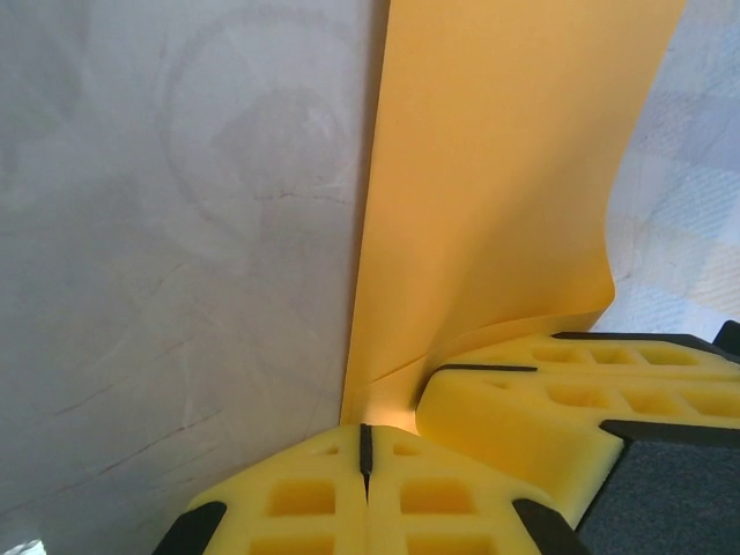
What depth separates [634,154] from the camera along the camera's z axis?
0.440ft

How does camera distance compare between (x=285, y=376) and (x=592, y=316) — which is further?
(x=592, y=316)

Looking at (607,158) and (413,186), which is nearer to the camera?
(413,186)

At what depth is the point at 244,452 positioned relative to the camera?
76 millimetres

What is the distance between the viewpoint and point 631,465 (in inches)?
2.79

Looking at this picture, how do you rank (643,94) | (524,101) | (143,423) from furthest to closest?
(643,94) → (524,101) → (143,423)

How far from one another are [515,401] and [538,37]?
0.225 feet

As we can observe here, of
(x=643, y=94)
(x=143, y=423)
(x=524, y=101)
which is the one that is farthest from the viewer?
(x=643, y=94)

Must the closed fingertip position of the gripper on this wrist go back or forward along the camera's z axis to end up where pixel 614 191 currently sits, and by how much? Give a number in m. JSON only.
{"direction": "forward", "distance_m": 0.042}

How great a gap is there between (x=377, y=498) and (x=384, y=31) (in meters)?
0.065

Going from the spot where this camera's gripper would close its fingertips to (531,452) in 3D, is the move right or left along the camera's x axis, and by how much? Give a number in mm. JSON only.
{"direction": "right", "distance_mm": 29}

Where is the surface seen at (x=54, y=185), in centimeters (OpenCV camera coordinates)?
(-3.1, -0.9, 4.5)

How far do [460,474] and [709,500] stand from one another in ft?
0.128

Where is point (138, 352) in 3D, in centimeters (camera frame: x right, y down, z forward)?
(-2.8, 0.9, 5.7)

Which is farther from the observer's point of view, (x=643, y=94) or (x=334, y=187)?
(x=643, y=94)

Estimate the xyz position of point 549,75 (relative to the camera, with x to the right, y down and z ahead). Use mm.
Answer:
(38, -42, 92)

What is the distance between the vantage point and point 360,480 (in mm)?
68

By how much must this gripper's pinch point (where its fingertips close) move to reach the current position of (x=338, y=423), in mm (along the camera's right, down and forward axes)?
(-6, -7, -4)

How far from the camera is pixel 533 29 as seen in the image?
8.3cm

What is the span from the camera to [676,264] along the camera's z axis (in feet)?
0.703

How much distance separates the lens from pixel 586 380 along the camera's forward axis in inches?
3.58

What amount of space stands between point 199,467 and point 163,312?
0.028 m

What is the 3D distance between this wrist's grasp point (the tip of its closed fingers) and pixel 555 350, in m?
0.052

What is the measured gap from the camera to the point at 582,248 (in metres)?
0.131

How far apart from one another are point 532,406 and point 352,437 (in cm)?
3.3

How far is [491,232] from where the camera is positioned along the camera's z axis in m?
0.099
